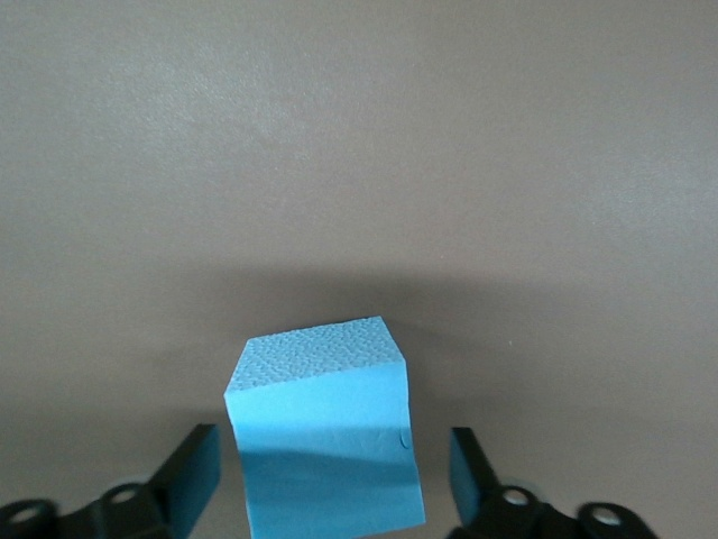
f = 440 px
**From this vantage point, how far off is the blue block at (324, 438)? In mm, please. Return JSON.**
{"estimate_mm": 139}

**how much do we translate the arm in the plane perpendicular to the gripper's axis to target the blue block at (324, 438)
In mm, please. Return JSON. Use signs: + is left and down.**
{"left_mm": 2, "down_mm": -12}

